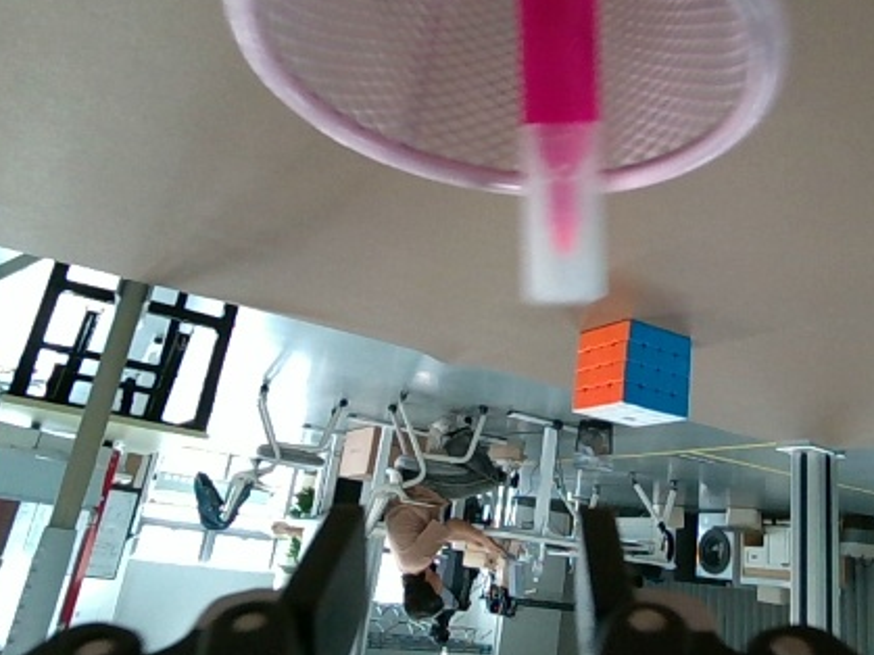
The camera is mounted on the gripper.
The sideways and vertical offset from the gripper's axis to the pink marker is 1.9 centimeters right and 8.3 centimeters up.
